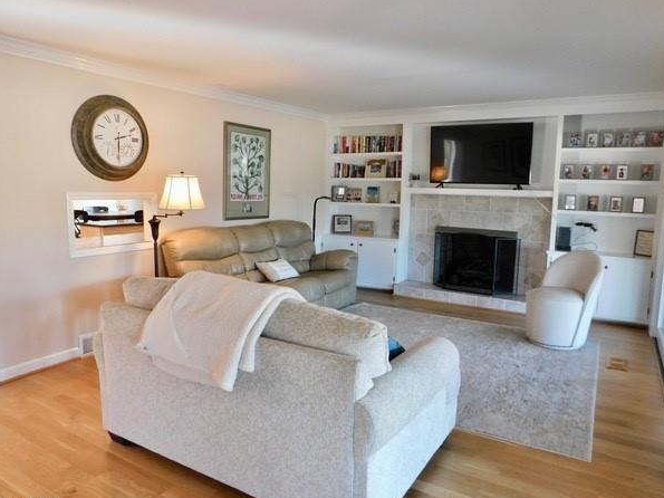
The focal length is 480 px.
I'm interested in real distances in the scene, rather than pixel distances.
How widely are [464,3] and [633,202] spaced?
3.75 metres

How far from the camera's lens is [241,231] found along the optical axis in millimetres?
5072

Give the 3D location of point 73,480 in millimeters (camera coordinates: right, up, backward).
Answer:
(-1253, -1121, -2358)

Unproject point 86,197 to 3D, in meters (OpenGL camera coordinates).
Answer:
(-1.99, 0.42, -3.94)

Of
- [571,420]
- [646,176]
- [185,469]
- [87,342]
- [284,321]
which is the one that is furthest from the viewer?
[646,176]

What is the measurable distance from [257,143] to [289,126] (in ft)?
2.33

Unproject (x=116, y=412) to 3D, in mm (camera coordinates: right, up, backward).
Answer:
(-1140, -865, -2575)

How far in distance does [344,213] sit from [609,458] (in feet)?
16.7

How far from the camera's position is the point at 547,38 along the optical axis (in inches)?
121

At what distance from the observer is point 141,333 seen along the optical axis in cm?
229

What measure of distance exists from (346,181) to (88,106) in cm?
386

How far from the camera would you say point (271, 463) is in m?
2.02

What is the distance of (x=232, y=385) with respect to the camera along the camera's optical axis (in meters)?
1.91

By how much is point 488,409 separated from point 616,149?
11.4 feet

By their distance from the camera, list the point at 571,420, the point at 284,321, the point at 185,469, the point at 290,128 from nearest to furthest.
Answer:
1. the point at 284,321
2. the point at 185,469
3. the point at 571,420
4. the point at 290,128

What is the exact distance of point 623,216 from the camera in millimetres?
5076

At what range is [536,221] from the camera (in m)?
5.78

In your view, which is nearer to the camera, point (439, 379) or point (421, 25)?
point (439, 379)

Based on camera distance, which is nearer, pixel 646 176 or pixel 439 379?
pixel 439 379

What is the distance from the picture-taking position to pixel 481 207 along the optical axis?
6095mm

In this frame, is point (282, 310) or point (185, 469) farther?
point (185, 469)

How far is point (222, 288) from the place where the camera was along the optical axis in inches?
85.1

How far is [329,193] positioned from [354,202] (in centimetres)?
45
